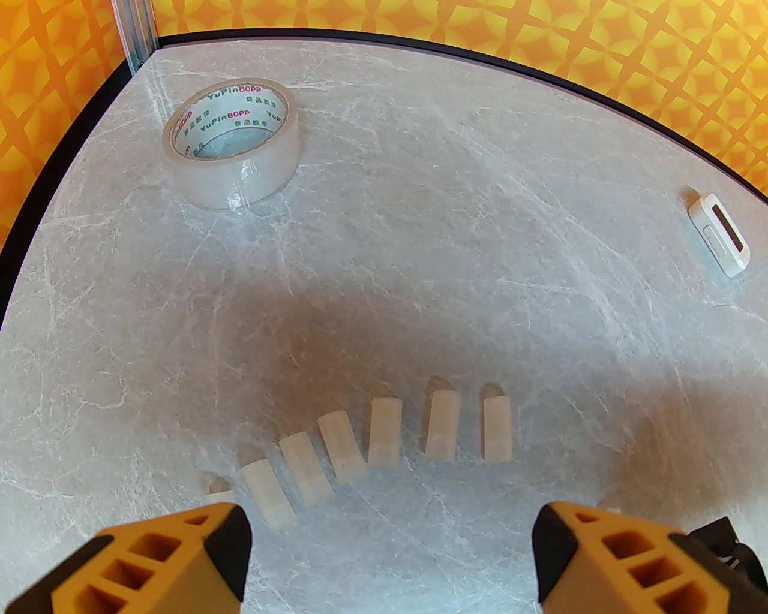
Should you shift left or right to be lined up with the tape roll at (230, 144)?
left
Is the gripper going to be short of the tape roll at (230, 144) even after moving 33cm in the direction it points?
nope
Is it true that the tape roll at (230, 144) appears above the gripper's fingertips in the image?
yep
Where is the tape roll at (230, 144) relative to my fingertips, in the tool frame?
9.9cm to the left, 8.2cm up and 24.2cm forward
